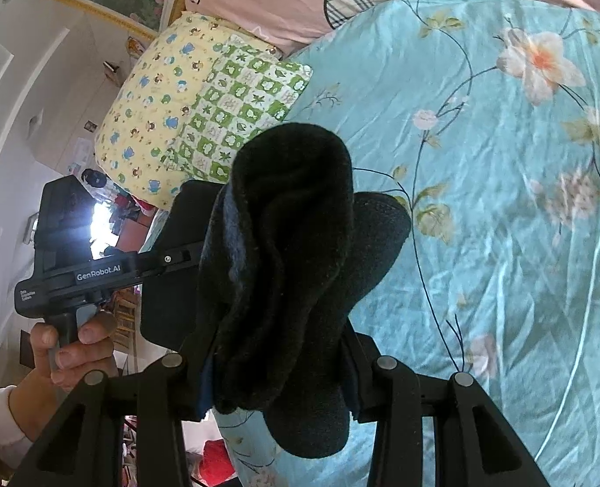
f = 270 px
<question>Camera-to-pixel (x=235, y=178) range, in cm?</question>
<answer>Roughly 9.0 centimetres.</answer>
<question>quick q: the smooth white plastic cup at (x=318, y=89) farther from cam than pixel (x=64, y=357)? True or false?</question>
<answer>Not in the image.</answer>
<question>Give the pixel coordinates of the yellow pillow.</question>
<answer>(x=148, y=100)</answer>
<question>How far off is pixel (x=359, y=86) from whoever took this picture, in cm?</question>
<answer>Roughly 34.6 centimetres.</answer>
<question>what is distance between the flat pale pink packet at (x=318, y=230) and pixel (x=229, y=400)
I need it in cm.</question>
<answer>Not in the image.</answer>
